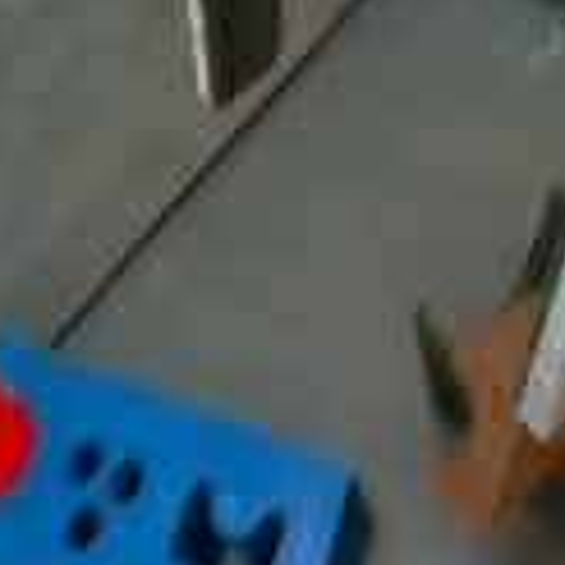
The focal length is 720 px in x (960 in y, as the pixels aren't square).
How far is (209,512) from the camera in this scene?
35.3 centimetres

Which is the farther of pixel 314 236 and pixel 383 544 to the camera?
pixel 314 236

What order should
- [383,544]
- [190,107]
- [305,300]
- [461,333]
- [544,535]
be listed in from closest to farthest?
[544,535] → [383,544] → [461,333] → [305,300] → [190,107]

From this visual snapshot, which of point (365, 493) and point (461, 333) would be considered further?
point (461, 333)

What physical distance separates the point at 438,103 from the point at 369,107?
1.79 inches

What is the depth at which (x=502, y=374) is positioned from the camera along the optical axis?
0.751 feet

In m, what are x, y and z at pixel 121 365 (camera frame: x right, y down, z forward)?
(-0.099, 0.039, 0.450)

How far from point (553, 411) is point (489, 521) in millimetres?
135

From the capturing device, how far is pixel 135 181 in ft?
1.57

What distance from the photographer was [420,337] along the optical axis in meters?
0.33

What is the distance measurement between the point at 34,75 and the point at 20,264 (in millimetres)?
88

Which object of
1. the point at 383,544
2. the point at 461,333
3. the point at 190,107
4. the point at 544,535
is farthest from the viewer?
the point at 190,107

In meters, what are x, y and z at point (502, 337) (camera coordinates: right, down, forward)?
(0.076, 0.014, 0.243)

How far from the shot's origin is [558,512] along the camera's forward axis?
309mm

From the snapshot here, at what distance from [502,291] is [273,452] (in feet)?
0.49

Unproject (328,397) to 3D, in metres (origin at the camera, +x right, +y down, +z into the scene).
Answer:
(0.026, 0.048, 0.398)

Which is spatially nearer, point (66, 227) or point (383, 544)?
point (383, 544)

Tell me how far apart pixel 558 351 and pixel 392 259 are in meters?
0.31

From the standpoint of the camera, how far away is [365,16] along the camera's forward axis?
522 mm

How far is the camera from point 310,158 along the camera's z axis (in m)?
0.48

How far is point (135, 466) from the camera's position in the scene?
0.36 meters

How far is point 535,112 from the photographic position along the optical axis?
0.44 meters

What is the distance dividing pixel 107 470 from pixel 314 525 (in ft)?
0.36
